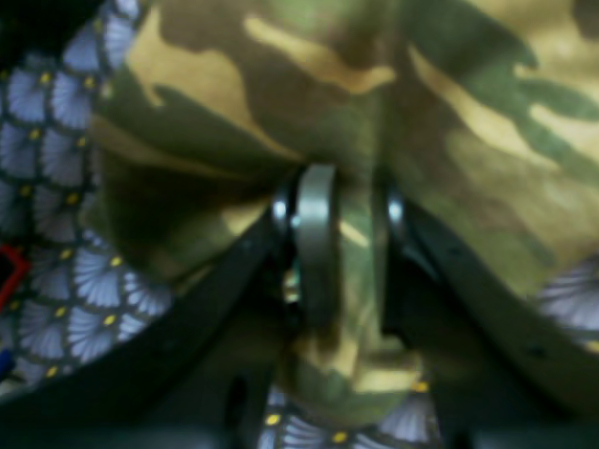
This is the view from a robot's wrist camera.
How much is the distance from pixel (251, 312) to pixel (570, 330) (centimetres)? About 10.8 cm
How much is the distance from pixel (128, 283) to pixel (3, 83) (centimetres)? About 13.3 cm
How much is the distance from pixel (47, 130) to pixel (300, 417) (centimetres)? About 18.8 cm
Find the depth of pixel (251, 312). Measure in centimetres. About 7.5 cm
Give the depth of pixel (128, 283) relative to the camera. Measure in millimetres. About 184 mm
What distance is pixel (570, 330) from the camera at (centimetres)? About 11.5 cm
